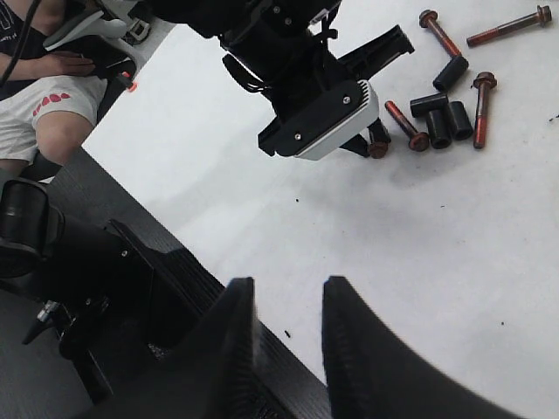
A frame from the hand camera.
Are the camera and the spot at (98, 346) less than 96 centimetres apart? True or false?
true
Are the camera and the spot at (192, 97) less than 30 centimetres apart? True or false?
false
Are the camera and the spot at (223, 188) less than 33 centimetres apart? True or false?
false
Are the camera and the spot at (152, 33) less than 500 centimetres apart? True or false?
true
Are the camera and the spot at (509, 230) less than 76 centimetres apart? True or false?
true
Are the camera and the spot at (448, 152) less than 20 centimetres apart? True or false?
false
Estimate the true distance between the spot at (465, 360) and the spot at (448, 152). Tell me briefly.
Approximately 18.2 centimetres.
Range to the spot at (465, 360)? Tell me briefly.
About 32.1 centimetres.
